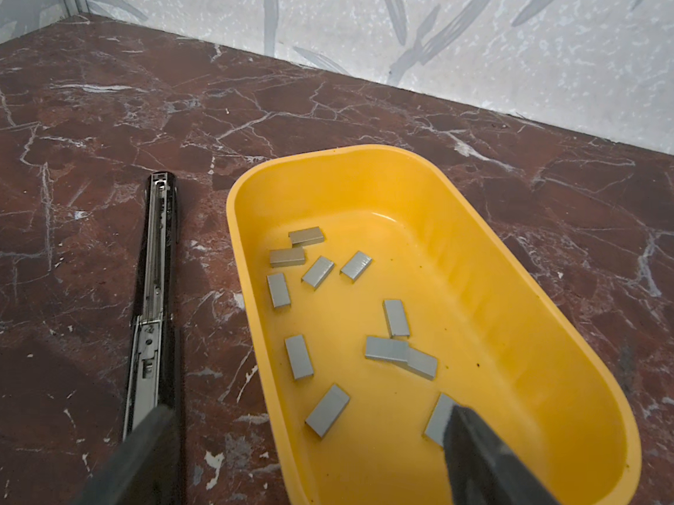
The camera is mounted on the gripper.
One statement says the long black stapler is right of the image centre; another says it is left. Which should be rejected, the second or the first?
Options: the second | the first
the first
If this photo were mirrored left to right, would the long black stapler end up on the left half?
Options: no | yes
no
